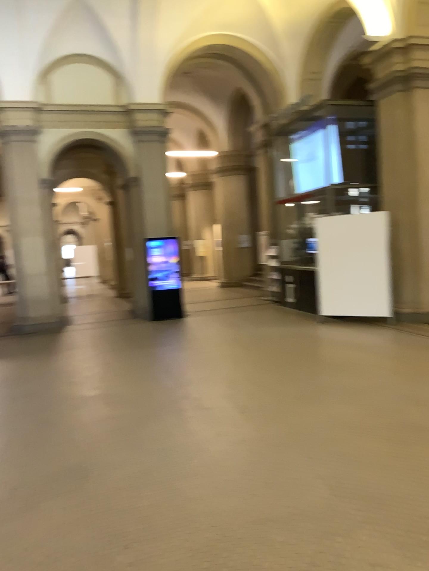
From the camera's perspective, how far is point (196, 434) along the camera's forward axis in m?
3.94

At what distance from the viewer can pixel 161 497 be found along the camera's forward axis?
3.01m

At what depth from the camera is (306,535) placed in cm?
254

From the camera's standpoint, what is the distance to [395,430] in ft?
12.4

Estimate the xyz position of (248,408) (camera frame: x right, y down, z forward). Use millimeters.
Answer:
(320, 1201, 4449)

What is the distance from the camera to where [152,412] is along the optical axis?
4527 mm

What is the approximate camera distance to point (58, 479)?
337cm

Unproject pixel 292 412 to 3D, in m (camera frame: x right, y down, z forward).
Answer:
(0.70, 1.19, 4.26)

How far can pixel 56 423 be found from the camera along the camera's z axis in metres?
4.41

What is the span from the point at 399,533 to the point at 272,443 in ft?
4.21

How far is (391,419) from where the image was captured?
4.00 meters

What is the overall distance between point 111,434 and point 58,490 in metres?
0.89

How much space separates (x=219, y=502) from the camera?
9.56 ft

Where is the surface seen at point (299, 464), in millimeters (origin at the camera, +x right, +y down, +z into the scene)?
(596, 1284, 3322)
